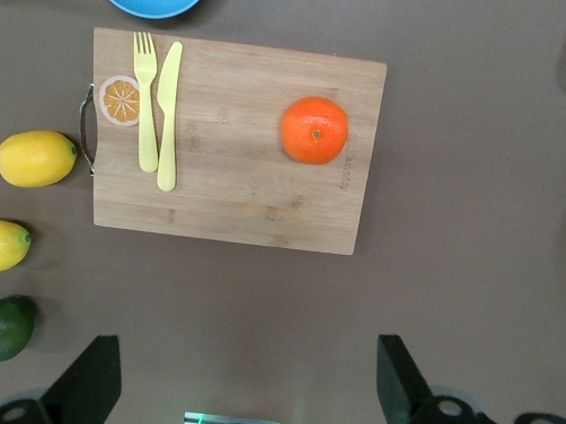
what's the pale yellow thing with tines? a fork
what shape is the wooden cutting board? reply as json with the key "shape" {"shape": "rectangle"}
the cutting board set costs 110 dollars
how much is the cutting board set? 110 dollars
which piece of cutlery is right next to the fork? the knife is right next to the fork.
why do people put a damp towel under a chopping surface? it keeps the surface from sliding around while you cut.
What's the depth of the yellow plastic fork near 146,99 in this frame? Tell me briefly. The range from the camera to the yellow plastic fork near 146,99 is 19.5 inches.
